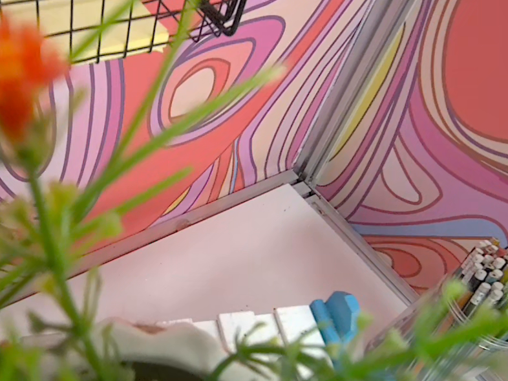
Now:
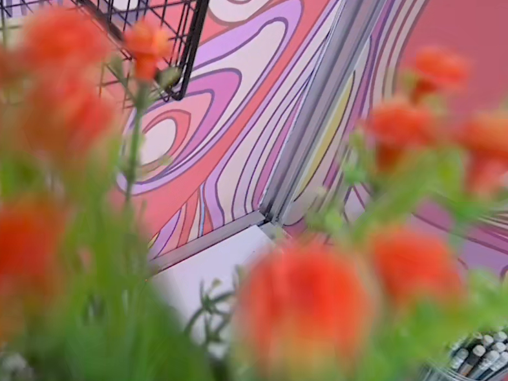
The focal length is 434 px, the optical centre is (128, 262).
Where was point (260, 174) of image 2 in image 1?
[296, 130]
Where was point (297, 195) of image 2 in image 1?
[334, 154]
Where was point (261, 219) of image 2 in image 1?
[294, 178]
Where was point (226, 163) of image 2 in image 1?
[263, 117]
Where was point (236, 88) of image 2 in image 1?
[278, 37]
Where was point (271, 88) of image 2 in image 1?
[315, 39]
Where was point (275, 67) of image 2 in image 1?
[321, 16]
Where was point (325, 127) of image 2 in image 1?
[368, 82]
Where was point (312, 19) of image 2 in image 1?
out of view
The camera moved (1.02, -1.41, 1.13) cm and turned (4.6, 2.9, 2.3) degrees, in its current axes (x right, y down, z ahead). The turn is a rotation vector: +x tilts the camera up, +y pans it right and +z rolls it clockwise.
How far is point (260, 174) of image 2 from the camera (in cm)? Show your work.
In image 1: (296, 130)
Lens distortion: small, but non-square pixels can throw off triangulation
Estimated depth ~ 67.9 cm
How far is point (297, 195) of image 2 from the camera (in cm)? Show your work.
In image 1: (334, 154)
Lens distortion: small, but non-square pixels can throw off triangulation
Estimated depth ~ 70.7 cm
